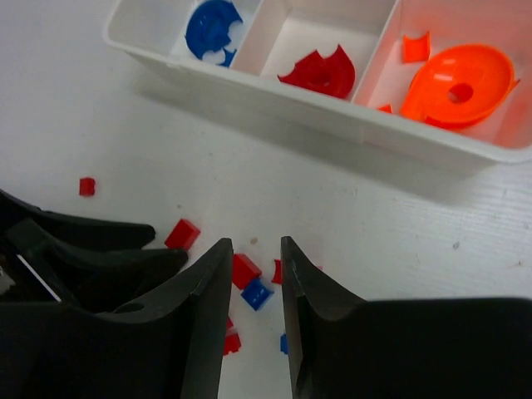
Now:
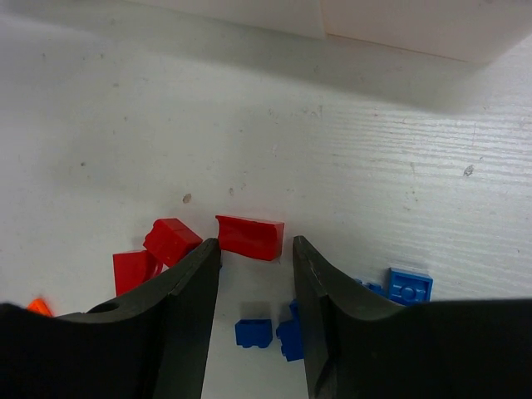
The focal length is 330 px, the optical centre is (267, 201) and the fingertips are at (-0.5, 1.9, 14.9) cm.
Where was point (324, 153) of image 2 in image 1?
[356, 221]
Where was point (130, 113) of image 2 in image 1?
[219, 175]
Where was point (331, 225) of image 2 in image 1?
[356, 272]
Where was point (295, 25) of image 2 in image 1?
[343, 135]
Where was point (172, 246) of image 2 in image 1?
[243, 274]
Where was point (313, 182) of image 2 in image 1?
[346, 240]
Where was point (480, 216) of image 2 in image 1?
[463, 277]
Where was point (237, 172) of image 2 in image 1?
[291, 226]
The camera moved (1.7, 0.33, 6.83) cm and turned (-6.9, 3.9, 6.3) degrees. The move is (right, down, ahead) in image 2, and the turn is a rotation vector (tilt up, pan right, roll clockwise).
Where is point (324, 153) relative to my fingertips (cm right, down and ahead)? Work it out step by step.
Match in image 1: (356, 221)
Lens distortion: small
With the camera's turn undone = (356, 221) rotated by (6.9, -3.9, -6.3) degrees = (332, 173)
Disparity in y = 173 - 153 = 20 px
Pixels from centre = 173 - 201 = -28 px
Depth = (focal length × move down - pixels from centre × move ahead) / disparity = (330 × 0.33 - (-28) × 6.83) / 20 = (108.9 - (-191.24)) / 20 = 300.14 / 20 = 15.0 cm
Right of the camera = (x - centre x) × depth / focal length = (324 - 267) × 15.0 / 330 = 2.6 cm
Down from the camera = (y - centre y) × depth / focal length = (153 - 201) × 15.0 / 330 = -2.2 cm
Offset = (right, down, depth) - fingertips = (2.6, -2.2, 15.0) - (-0.5, 1.9, 14.9) = (3.1, -4.1, 0.1) cm
Between the fingers? no
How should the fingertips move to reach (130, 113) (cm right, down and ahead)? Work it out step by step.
Match in image 1: (219, 175)
Lens distortion: small
With the camera's turn undone = (219, 175) rotated by (6.9, -3.9, -6.3) degrees = (190, 141)
Disparity in x = 190 - 130 = 60 px
Pixels from centre = 190 - 267 = -77 px
Depth = (focal length × move right - pixels from centre × move ahead) / disparity = (330 × 1.7 - (-77) × 6.83) / 60 = (561 - (-525.91)) / 60 = 1086.91 / 60 = 18.1 cm
Right of the camera = (x - centre x) × depth / focal length = (130 - 267) × 18.1 / 330 = -7.5 cm
Down from the camera = (y - centre y) × depth / focal length = (113 - 201) × 18.1 / 330 = -4.8 cm
Offset = (right, down, depth) - fingertips = (-7.5, -4.8, 18.1) - (-0.5, 1.9, 14.9) = (-7.0, -6.7, 3.2) cm
Between the fingers? no
